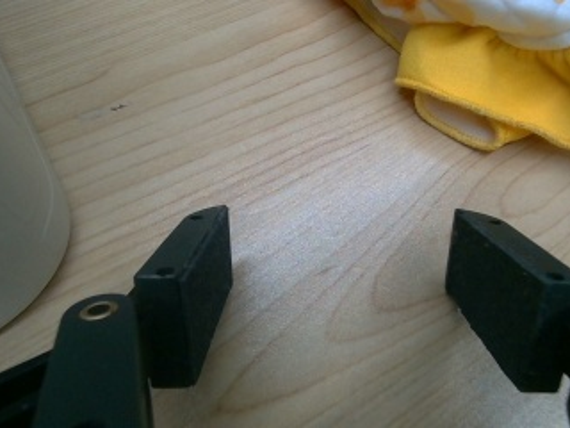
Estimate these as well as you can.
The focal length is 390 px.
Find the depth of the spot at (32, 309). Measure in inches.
4.1 in
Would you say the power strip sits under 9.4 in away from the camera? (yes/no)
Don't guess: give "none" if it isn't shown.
none
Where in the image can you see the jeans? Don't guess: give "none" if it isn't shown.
none
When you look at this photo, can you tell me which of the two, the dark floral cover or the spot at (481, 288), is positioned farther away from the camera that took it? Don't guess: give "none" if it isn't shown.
none
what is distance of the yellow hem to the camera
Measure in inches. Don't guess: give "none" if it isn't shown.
4.8 in
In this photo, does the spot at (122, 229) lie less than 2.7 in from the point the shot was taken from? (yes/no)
no
